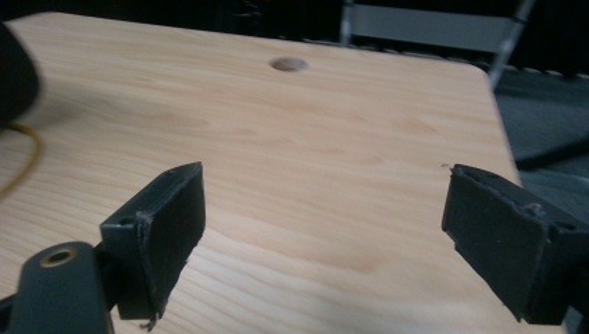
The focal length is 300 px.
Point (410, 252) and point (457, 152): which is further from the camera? point (457, 152)
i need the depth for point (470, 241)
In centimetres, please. 9
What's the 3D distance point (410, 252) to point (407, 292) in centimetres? 3
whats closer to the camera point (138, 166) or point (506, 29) point (138, 166)
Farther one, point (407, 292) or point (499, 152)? point (499, 152)
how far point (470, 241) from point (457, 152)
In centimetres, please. 21
